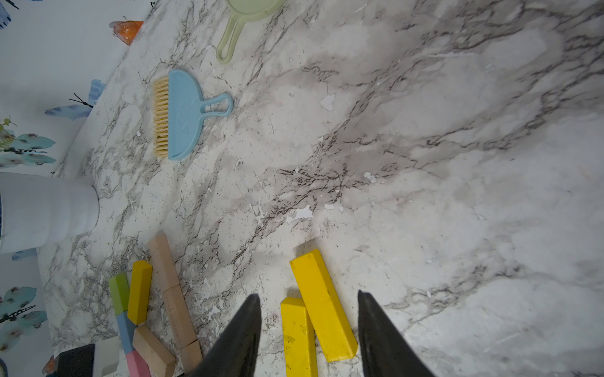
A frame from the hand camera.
How much is the distance from the point at (510, 204) to the point at (540, 81)? I need it in inches. Round it. Reply in plain English.
Straight line: 3 inches.

The point at (475, 67) — depth? I need it in inches. Round it. Reply in plain English.
It's roughly 6 inches from the lens.

How far away from the viewer does the point at (205, 176) sit? I need it in inches. Round it. Reply in plain English.
That's 11 inches.

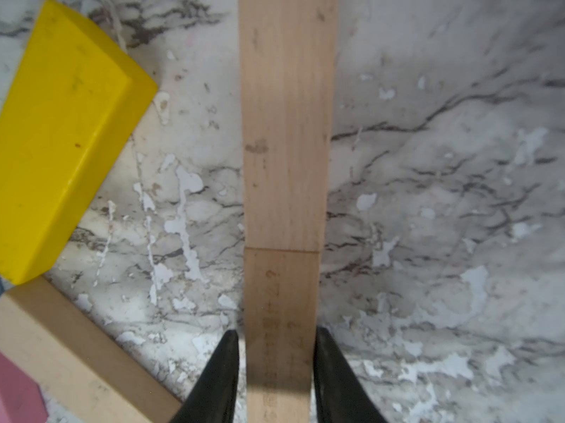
How much is the distance from the point at (24, 266) to the point at (513, 62)? I need it in inches. Round it. Reply in plain English.
Straight line: 7 inches.

The point at (203, 292) — depth? I need it in inches. Round it. Reply in plain English.
It's roughly 4 inches from the lens.

How far away from the viewer does the point at (50, 191) sit? I need it in inches. Round it. Reply in plain English.
That's 3 inches.

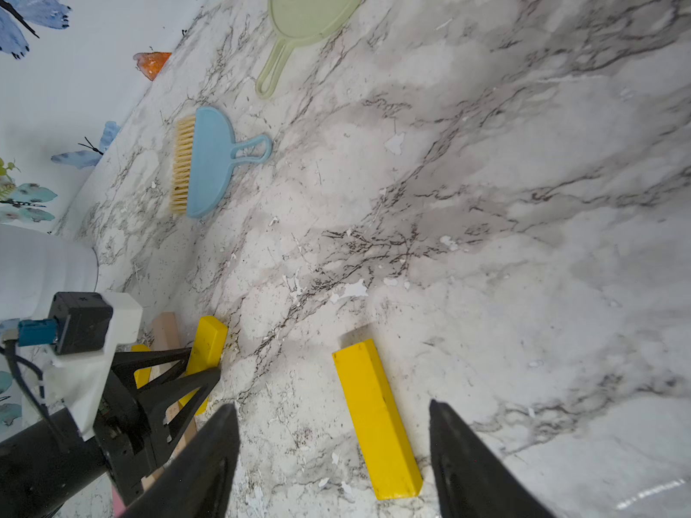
How much is the distance from the point at (73, 267) to the point at (429, 283)? I need it in inches. Round it. Reply in plain English.
Straight line: 20 inches.

The point at (229, 249) — depth? I need it in inches. Round it. Reply in plain English.
It's roughly 12 inches from the lens.

How far away from the viewer does the point at (468, 410) sit? I need it in inches. Round it. Reply in plain English.
That's 7 inches.

